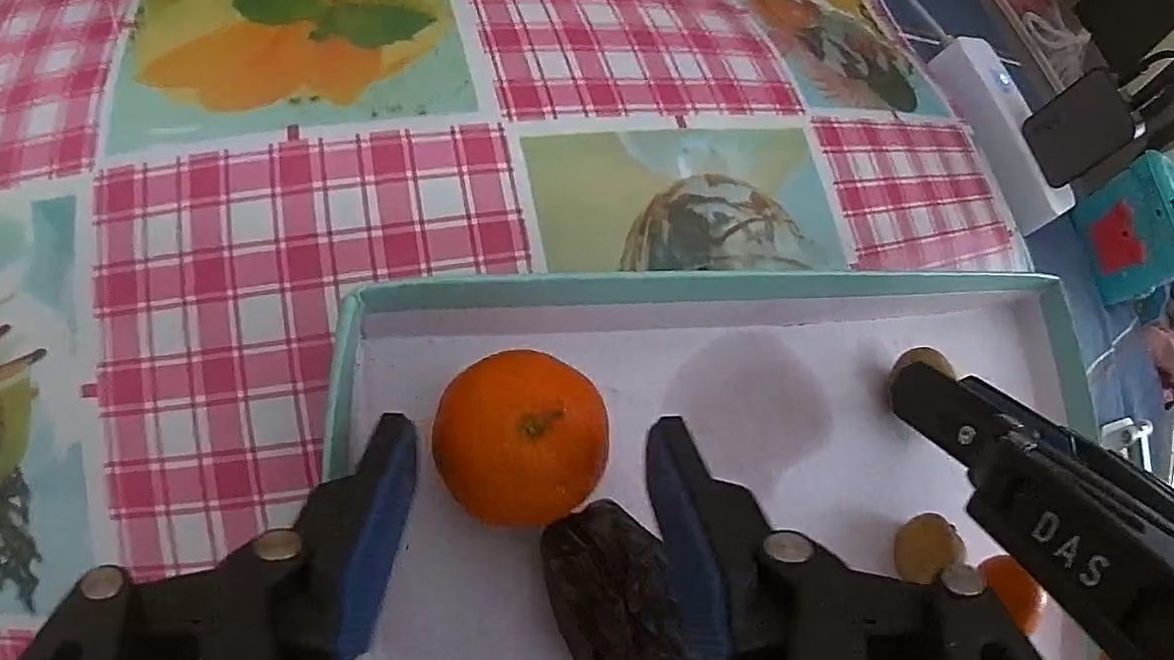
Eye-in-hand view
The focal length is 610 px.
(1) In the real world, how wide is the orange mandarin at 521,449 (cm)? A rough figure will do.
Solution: 4 centimeters
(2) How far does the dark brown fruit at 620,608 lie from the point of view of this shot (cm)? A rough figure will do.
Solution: 12 centimeters
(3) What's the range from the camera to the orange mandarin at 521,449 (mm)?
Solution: 118 millimeters
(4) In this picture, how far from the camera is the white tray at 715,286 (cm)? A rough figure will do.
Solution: 15 centimeters
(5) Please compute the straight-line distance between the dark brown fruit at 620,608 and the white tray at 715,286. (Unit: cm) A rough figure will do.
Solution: 8 centimeters
